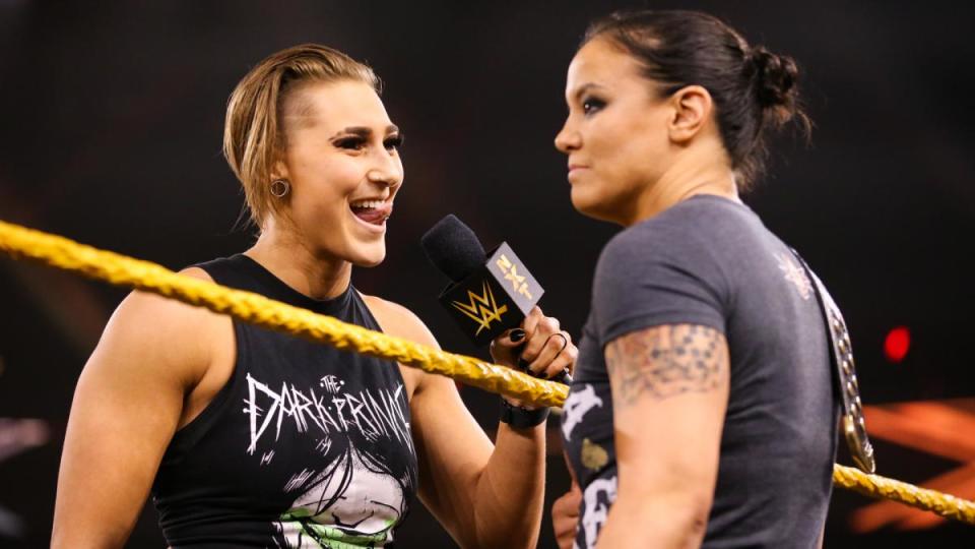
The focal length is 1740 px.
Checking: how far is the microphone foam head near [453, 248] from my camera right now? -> 1.98 m
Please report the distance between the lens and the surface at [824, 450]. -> 1.53 m
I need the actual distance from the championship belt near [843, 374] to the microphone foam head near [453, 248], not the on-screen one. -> 0.57 m
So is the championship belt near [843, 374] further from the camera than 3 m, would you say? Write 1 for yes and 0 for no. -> 0
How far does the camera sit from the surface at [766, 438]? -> 1.48 m
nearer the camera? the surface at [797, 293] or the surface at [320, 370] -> The surface at [797, 293]
